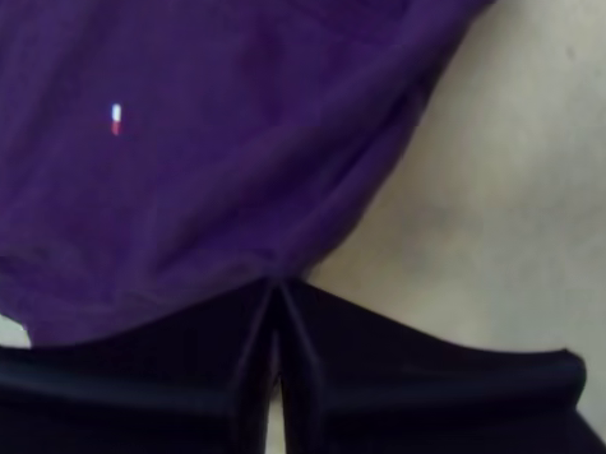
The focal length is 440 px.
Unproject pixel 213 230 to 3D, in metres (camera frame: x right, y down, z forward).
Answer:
(-0.033, 0.001, 0.161)

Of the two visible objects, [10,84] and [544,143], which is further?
[10,84]

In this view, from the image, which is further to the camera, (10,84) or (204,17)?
(10,84)

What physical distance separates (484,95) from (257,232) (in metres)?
0.093

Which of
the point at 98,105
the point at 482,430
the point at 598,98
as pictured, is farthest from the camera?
the point at 98,105

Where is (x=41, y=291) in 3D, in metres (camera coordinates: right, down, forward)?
(-0.131, 0.036, 0.193)

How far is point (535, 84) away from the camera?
0.424 ft

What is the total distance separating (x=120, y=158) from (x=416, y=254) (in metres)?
0.126

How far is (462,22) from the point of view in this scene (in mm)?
121

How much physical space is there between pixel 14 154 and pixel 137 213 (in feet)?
0.288

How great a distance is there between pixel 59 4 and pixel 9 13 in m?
0.043

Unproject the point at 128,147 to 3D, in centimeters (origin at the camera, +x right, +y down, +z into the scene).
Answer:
(-7.3, -3.2, 17.1)

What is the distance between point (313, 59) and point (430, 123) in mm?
46

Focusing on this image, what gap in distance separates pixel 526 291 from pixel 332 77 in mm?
105

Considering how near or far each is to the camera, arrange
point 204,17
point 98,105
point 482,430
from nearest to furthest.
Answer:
point 482,430 < point 204,17 < point 98,105

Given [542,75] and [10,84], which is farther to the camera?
[10,84]

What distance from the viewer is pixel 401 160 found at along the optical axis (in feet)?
0.486

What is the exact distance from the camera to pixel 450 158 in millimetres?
144

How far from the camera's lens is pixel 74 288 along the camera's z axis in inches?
7.53

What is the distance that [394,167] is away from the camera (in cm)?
14.5

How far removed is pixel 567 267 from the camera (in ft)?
0.461

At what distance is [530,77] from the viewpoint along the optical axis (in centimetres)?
12.9

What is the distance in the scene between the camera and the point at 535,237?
14.2cm
